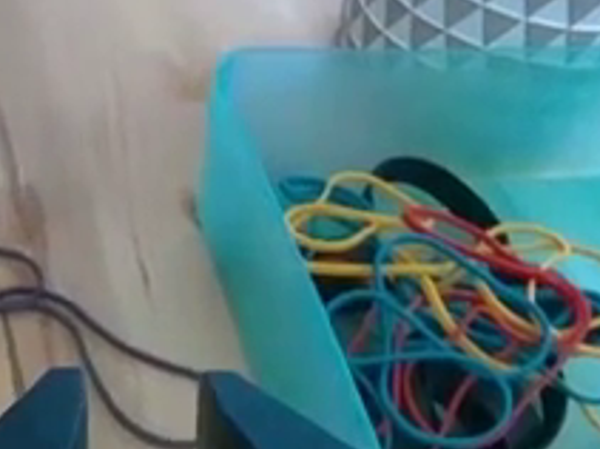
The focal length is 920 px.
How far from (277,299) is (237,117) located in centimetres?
6.4

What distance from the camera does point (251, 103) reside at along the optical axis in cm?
35.8

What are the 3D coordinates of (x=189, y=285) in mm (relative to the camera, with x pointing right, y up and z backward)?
(-42, -23, -348)

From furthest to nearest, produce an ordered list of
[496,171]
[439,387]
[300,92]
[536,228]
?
[496,171], [536,228], [300,92], [439,387]

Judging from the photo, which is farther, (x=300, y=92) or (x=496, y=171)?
(x=496, y=171)

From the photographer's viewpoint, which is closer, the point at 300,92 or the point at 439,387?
the point at 439,387

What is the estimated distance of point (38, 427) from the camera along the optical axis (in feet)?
0.277

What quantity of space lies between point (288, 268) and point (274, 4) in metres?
0.248

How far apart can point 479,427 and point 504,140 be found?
156mm

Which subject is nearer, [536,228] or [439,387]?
[439,387]

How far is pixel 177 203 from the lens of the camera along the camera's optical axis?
37.5 cm

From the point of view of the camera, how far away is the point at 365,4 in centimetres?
44.5

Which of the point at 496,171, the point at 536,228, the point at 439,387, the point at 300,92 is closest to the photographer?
the point at 439,387

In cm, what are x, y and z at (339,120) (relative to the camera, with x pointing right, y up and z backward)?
(1.4, 4.1, -38.4)

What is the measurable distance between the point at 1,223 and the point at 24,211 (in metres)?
0.011

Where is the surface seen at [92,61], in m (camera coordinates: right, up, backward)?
(-0.095, 0.076, -0.422)

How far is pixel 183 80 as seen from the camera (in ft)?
1.411

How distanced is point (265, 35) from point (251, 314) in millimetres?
196

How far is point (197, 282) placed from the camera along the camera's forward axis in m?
0.349

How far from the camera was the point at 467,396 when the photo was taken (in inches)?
12.57

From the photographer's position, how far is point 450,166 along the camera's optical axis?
427 millimetres

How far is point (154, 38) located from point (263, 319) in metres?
0.190

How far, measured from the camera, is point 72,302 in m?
0.324
